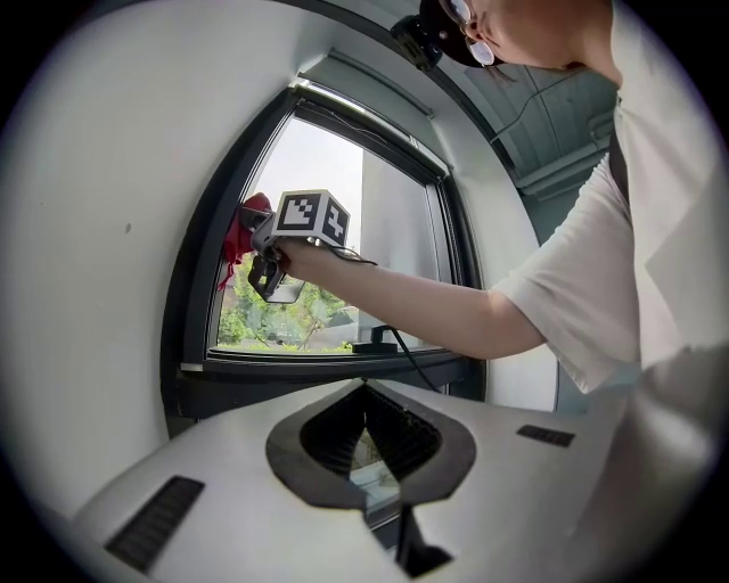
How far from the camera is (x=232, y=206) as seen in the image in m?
0.22

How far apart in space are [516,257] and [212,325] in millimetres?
795

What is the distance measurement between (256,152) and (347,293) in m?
0.34

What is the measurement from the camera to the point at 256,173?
0.958 ft

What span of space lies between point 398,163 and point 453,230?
369mm

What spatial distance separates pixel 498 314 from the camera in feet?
0.59

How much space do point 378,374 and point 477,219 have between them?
0.67 metres

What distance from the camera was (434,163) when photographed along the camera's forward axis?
61.7cm

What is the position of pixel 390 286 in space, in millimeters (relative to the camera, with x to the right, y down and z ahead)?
(34, -8, 208)

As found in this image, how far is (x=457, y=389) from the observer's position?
1.716ft

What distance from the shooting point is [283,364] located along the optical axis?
0.23 m

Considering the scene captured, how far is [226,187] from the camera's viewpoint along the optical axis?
215mm

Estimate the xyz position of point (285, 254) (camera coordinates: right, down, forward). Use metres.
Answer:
(-0.110, -0.055, 0.231)

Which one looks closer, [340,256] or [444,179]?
[340,256]

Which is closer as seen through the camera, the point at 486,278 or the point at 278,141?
the point at 278,141

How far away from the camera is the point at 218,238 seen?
0.672 ft

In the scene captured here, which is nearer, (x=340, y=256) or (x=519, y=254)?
(x=340, y=256)
